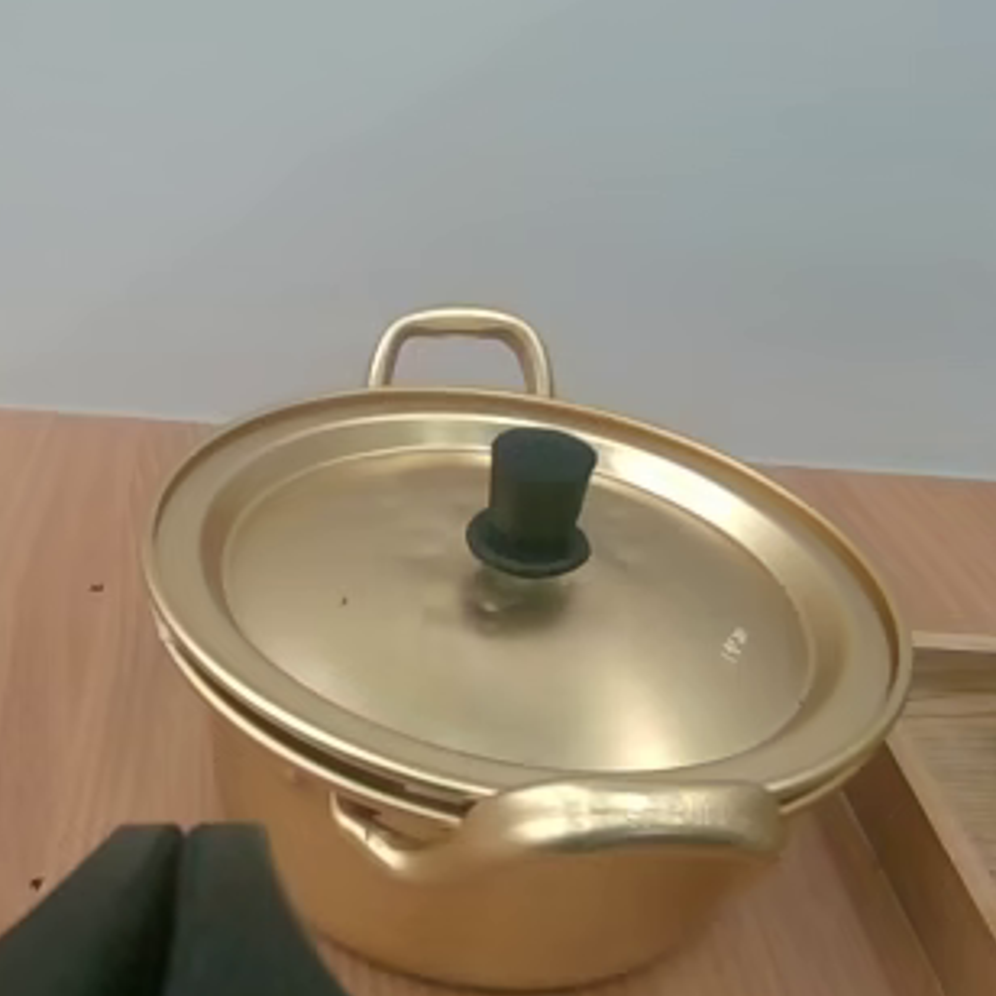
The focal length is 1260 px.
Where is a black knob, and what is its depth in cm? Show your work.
Position in the image: (535, 499)
Edges: (523, 577), (539, 429)
Apparent size = √((539 - 523)² + (577 - 429)²) = 149 px
Actual size ≈ 3.3 cm
Depth = focal length × actual size / apparent size = 1260 × 3.3 / 149 = 27.9 cm
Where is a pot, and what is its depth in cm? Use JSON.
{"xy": [528, 683], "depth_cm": 25.4}
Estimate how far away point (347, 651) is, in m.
0.258
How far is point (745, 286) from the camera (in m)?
0.464
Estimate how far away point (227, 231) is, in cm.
44.9
